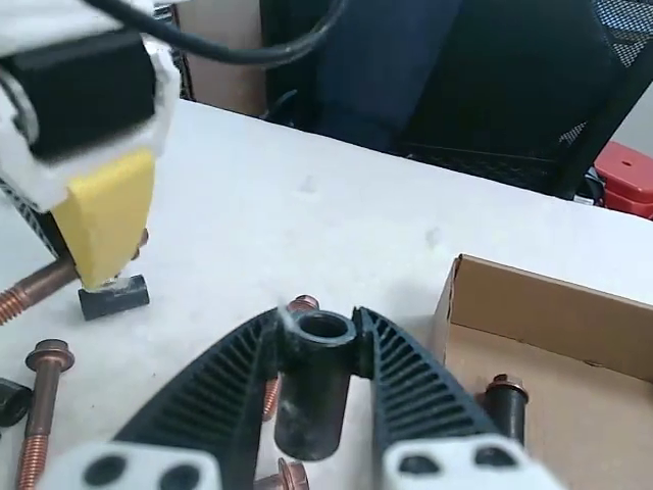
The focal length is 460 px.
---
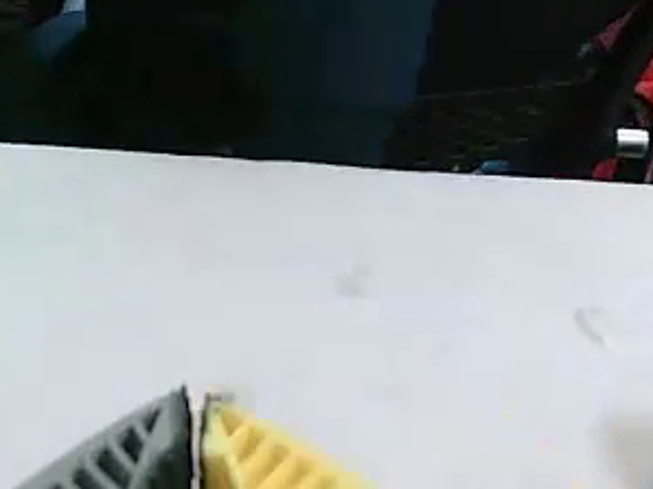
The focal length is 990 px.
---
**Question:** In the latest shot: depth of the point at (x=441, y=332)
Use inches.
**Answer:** 16.6

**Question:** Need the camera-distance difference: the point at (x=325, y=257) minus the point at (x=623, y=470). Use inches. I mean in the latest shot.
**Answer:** 3.0

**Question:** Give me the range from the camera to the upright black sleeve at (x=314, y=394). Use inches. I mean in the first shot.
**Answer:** 4.8

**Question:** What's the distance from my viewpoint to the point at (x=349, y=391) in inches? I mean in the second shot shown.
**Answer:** 15.4

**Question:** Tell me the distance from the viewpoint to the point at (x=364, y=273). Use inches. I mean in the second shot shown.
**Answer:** 17.6

